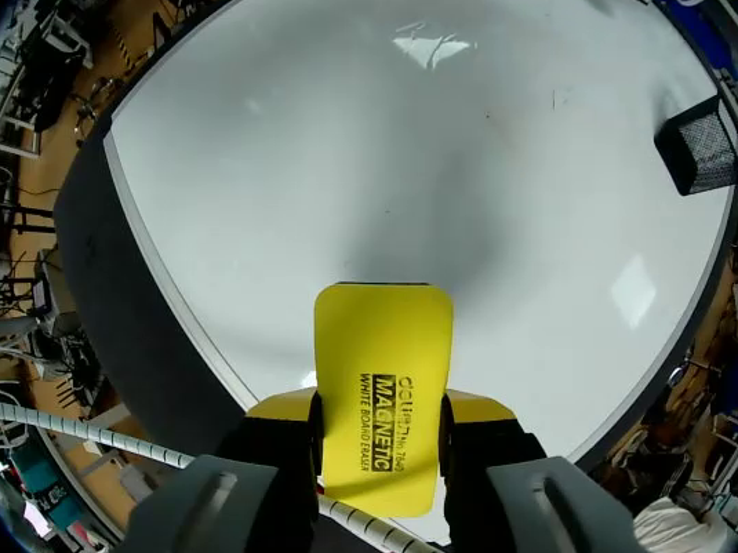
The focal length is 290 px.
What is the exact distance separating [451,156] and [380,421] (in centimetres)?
16.5

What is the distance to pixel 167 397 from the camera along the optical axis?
202 mm

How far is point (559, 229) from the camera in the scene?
175 millimetres

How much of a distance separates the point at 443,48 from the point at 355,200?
149 millimetres

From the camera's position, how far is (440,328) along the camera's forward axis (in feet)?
0.305

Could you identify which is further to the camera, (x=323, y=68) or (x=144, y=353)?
(x=144, y=353)

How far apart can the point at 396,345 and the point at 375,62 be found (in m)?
0.205

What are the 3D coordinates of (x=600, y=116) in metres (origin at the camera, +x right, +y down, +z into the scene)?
(0.203, -0.140, 0.165)

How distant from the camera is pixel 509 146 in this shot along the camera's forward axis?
0.574 ft

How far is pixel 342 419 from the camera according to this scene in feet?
0.303

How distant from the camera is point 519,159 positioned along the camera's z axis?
0.175 m

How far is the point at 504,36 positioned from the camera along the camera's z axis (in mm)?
169

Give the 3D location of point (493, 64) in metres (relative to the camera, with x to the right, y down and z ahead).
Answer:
(0.098, -0.170, 0.172)

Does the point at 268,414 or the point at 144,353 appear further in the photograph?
the point at 144,353

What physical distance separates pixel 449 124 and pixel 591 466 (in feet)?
1.130

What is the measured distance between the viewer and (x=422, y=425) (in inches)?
3.55

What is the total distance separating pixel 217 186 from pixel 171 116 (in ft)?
0.345

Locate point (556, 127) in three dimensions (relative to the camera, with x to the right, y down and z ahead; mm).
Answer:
(146, -116, 171)

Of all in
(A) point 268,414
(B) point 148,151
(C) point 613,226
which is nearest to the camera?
(A) point 268,414

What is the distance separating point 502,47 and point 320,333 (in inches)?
10.20

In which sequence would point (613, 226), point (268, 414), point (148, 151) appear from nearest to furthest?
1. point (268, 414)
2. point (613, 226)
3. point (148, 151)

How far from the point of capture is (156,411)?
0.204m
